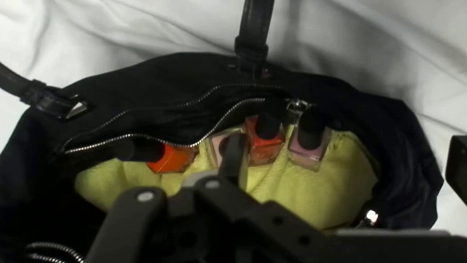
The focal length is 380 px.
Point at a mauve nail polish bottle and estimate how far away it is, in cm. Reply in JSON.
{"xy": [311, 135], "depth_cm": 25.0}
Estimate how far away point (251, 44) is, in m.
0.202
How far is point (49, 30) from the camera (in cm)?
33.2
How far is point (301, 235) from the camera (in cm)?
8.6
